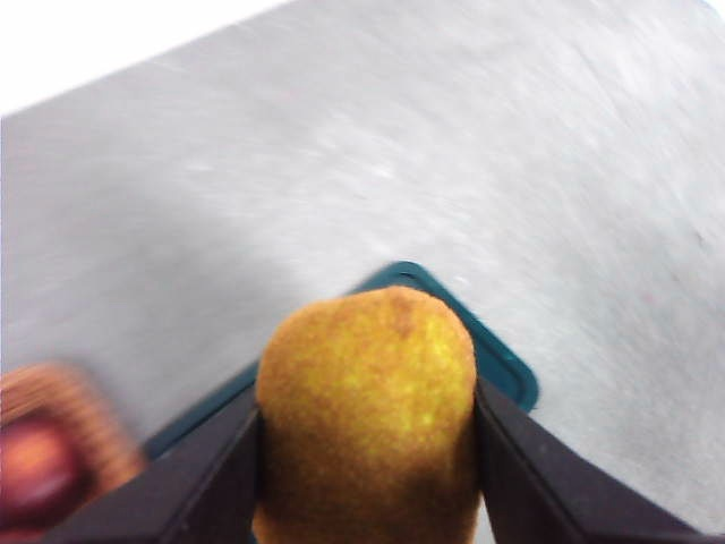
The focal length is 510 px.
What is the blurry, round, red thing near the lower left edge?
It looks like a red fruit, possibly an apple.

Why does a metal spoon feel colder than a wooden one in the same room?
Metal conducts heat away from your hand faster than wood does.

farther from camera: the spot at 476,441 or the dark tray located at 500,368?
dark tray located at 500,368

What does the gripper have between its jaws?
It has a rounded, mottled yellow-orange object that looks like a fruit.

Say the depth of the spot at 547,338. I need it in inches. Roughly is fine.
17

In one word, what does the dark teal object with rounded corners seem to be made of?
Plastic

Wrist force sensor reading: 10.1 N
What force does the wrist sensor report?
10.1 N

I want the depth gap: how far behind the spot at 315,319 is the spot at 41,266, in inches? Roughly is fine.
12

